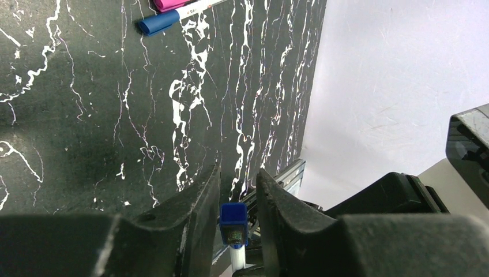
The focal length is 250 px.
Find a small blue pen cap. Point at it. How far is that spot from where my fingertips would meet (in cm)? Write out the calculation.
Where the fingertips would meet: at (236, 172), depth ≈ 14.9 cm
Small blue pen cap: at (233, 219), depth ≈ 11.6 cm
Forward = object depth − fingertip depth = 11.6 − 14.9 = -3.3 cm
Right of the fingertips ≈ -0.1 cm
Down from the fingertips ≈ 1.8 cm
Distance = √(forward² + right² + down²) = √((-3.3)² + (-0.1)² + 1.8²) = 3.8 cm
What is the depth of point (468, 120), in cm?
11.9
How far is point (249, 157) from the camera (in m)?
0.454
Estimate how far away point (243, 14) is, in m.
0.335
